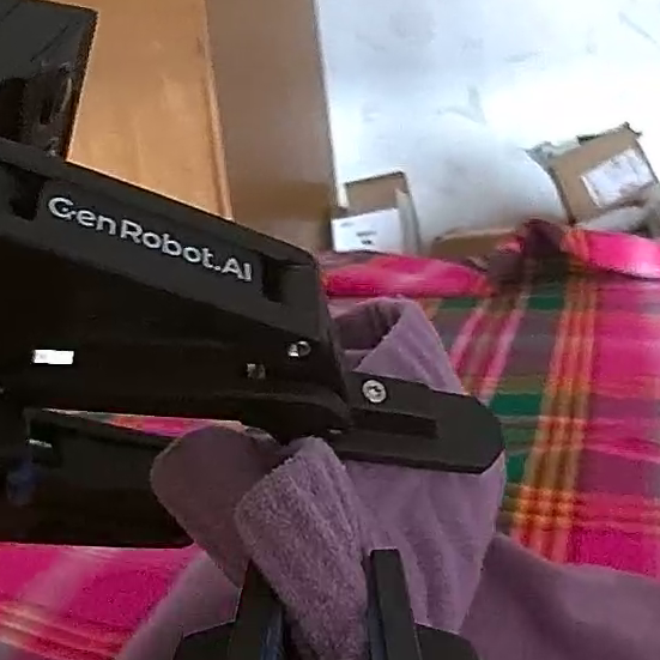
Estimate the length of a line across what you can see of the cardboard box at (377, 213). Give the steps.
Real size ≈ 18.9 cm
Opposite edges: (333, 213), (415, 213)
Size in the image = 415 − 333 = 82 px
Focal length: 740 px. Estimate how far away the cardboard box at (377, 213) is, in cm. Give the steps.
Depth = focal length × real size ÷ size in the image = 740 × 18.9 ÷ 82 = 170.6 cm
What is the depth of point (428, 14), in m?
1.48
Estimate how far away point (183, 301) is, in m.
0.11
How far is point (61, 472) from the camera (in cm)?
16.2
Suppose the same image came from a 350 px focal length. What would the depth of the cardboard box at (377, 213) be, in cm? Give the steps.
Depth = focal length × real size ÷ size in the image = 350 × 18.9 ÷ 82 = 80.7 cm
